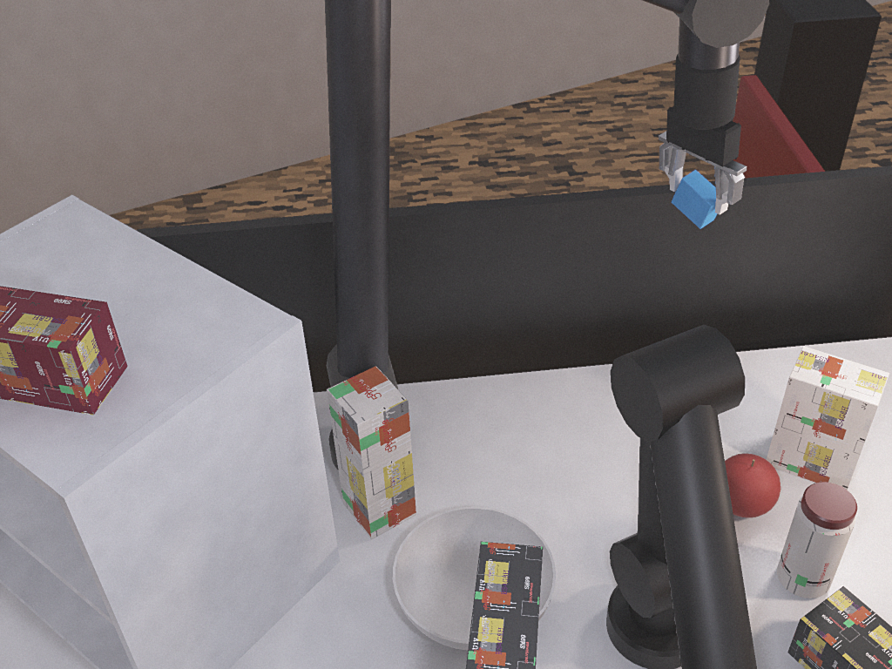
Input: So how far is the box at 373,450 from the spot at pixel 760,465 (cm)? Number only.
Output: 46.4
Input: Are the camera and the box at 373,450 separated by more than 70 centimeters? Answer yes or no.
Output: Yes
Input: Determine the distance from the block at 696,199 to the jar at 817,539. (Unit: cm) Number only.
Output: 39.9
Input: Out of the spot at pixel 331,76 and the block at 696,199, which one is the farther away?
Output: block at 696,199
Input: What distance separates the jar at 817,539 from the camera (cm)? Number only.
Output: 108.6
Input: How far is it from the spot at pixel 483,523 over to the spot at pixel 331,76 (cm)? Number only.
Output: 54.6
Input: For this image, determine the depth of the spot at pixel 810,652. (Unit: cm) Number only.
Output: 107.4
